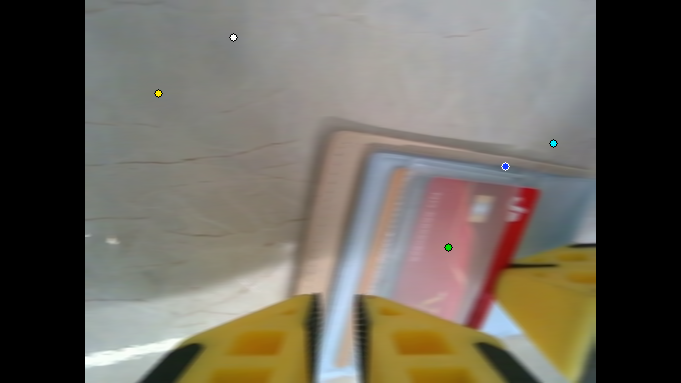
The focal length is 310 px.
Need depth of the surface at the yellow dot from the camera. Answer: 7.1 cm
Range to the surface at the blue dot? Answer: 13.0 cm
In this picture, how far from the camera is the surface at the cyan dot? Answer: 13.9 cm
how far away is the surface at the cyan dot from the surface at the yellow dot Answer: 15.5 cm
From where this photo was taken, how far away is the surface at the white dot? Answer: 7.3 cm
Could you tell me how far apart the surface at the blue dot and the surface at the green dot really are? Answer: 4.3 cm
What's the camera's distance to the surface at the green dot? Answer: 12.1 cm
